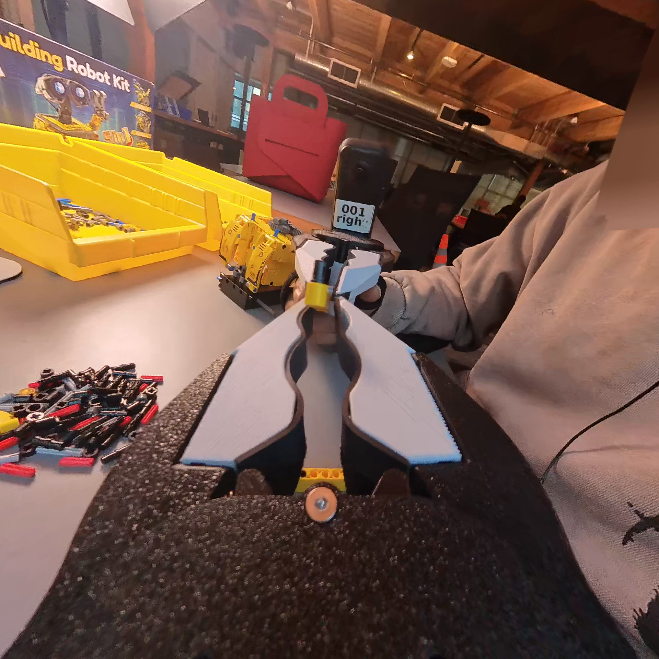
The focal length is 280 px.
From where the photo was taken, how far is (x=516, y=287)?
35.4cm

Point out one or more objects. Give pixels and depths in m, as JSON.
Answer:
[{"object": "half-built yellow model", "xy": [254, 253], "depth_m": 0.332}, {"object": "grey table", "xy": [160, 321], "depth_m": 0.298}]

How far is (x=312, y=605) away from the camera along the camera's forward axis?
0.133 feet

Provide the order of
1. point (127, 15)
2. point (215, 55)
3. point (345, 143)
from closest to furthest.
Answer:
point (345, 143) < point (127, 15) < point (215, 55)

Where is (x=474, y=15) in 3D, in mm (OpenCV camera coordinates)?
(1524, -3294, 2905)

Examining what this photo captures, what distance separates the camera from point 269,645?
1.47 inches

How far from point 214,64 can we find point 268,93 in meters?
1.522

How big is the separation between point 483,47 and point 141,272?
4.535m

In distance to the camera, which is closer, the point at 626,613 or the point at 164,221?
the point at 626,613

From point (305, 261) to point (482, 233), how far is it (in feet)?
12.029

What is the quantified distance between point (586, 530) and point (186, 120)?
12.921 ft

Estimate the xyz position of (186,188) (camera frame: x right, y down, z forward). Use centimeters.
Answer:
(-22.3, -21.9, 43.2)

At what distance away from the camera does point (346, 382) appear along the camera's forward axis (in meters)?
0.306

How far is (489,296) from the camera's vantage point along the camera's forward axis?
1.227ft

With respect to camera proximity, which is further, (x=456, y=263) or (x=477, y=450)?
(x=456, y=263)

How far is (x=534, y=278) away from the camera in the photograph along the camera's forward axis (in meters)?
0.271

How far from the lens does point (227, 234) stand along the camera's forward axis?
35.6 cm

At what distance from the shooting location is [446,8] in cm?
290.2
